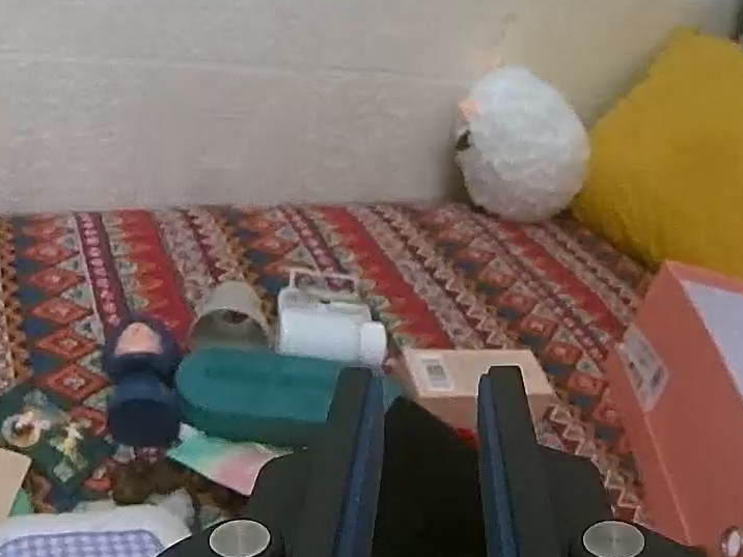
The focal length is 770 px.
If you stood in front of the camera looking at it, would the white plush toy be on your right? No.
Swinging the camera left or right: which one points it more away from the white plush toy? Left.
